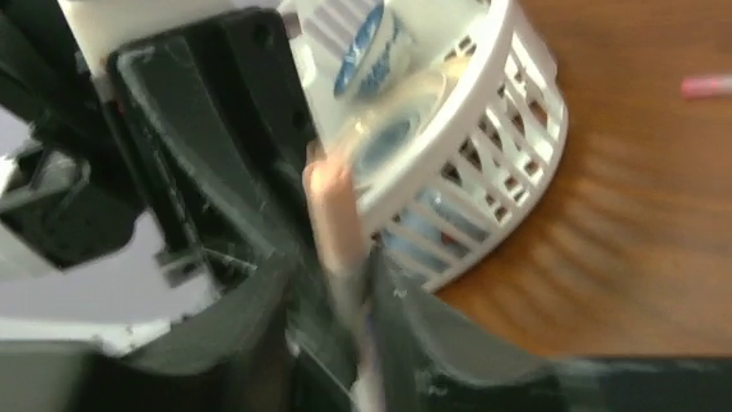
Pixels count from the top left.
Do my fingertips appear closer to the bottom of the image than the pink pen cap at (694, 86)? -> Yes.
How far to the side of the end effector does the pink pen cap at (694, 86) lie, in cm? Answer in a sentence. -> In the left-right direction, the pink pen cap at (694, 86) is displaced from the claw by 26.4 centimeters right.
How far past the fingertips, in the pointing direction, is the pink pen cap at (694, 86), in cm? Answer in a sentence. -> Measured along the approach axis, the fingertips are short of the pink pen cap at (694, 86) by 21.3 centimeters.
